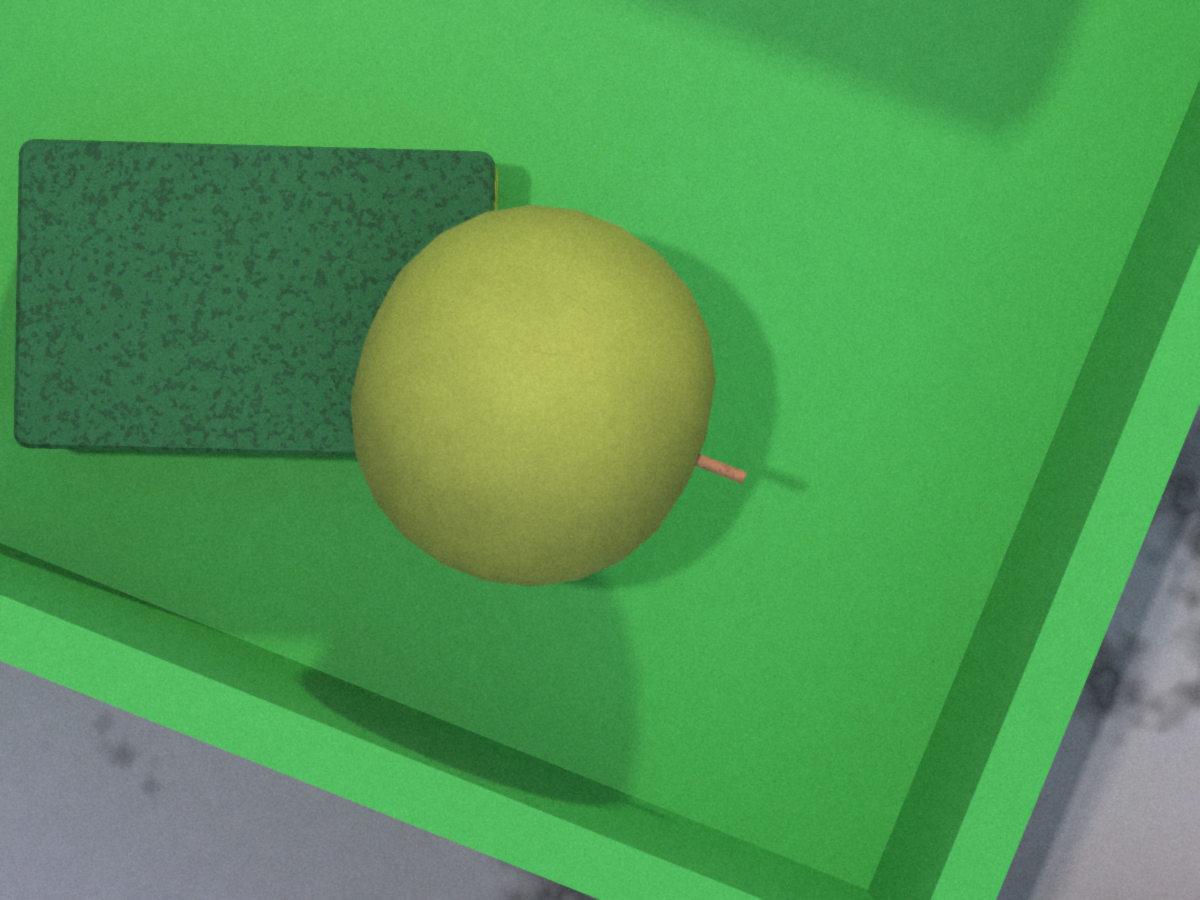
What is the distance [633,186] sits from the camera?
0.65m

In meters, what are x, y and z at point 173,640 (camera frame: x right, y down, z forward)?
(-0.090, 0.040, 0.614)

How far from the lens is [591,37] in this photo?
652 mm

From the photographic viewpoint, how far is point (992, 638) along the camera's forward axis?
2.078 ft

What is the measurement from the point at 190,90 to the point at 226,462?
83 mm

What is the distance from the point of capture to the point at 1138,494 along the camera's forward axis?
23.06 inches

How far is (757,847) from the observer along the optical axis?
0.66m

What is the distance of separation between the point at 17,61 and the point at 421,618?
153 mm

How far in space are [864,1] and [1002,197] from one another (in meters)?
0.05

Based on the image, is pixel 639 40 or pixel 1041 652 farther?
pixel 639 40

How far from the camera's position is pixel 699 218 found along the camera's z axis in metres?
0.65

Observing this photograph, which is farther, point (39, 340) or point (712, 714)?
point (712, 714)

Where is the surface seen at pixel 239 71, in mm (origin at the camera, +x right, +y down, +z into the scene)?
(-80, -84, 651)

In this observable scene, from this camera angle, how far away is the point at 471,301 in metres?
0.55

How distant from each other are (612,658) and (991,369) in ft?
0.35

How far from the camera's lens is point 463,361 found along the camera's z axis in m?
0.55
